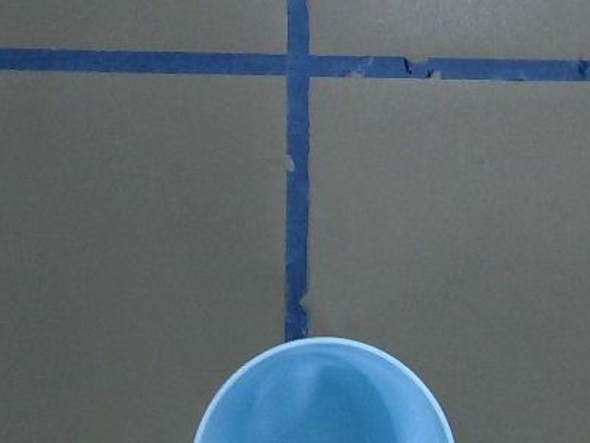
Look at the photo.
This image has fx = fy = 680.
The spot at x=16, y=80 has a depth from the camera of 11.6 inches.
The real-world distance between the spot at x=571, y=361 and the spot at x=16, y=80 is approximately 10.4 inches.
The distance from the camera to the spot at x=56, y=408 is 10.8 inches.
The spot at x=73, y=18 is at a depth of 11.7 inches.
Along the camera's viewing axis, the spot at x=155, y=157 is 11.4 inches out.
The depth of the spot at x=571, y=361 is 11.2 inches.
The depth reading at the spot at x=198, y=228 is 11.3 inches.
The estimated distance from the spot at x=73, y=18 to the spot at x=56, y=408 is 6.5 inches.
